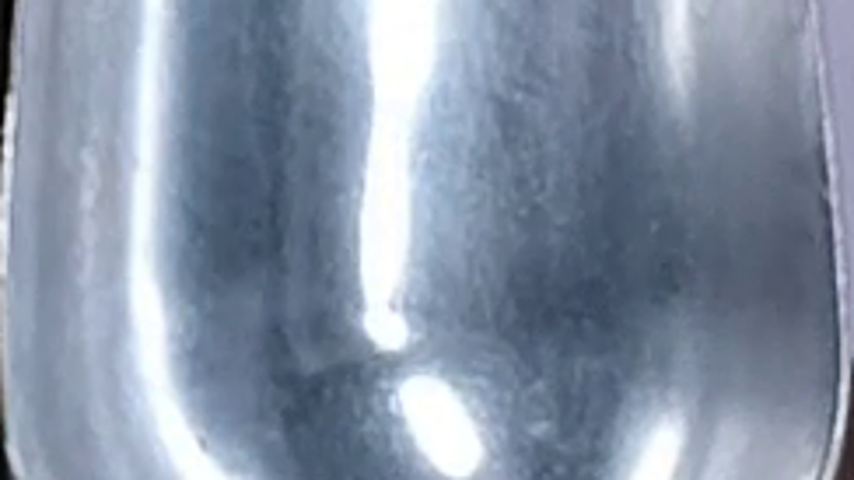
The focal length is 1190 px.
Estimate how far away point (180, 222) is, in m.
0.094
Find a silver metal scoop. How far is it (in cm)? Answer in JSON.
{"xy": [421, 310], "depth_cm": 9.9}
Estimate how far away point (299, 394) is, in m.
0.097
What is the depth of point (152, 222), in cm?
9.3
